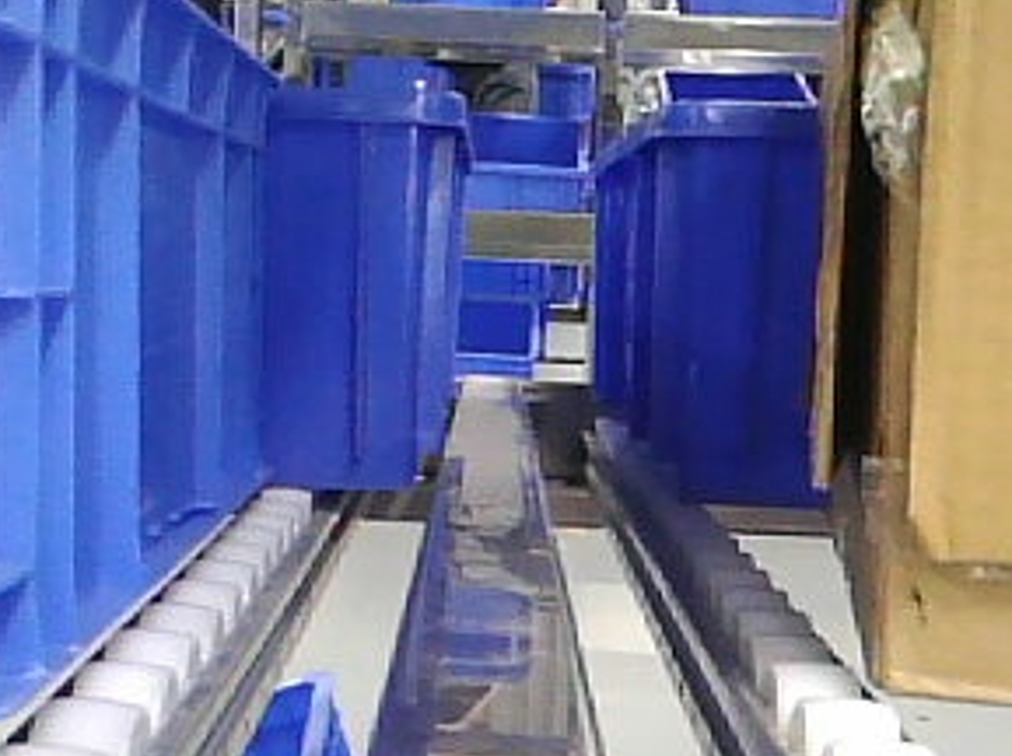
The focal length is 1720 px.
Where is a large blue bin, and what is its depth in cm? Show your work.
Pixel: (709, 194)
Endpoints: (705, 497), (711, 102)
Span in the image = √((711 - 705)² + (497 - 102)²) = 395 px
Real span ≈ 17.0 cm
Distance from the camera = focal length × real span / span in the image = 1720 × 17.0 / 395 = 74.0 cm
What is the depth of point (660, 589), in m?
0.658
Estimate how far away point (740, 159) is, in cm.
72.4
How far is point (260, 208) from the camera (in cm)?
69.5
